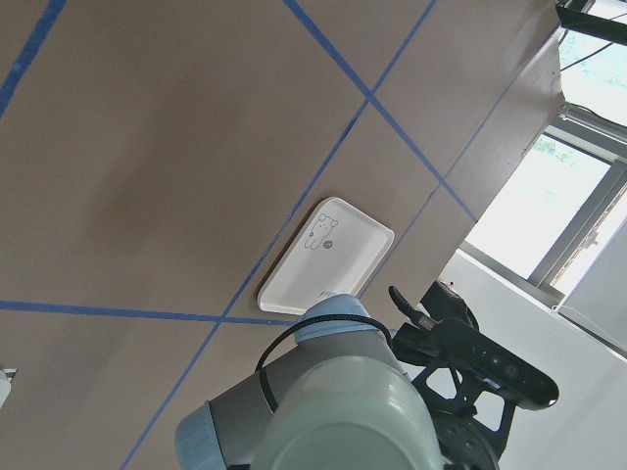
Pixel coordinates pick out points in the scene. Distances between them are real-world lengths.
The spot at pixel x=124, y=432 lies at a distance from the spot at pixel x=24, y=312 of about 32.2 centimetres.
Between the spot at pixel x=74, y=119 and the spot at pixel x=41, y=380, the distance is 31.6 centimetres.
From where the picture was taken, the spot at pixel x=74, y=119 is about 38.6 centimetres away.
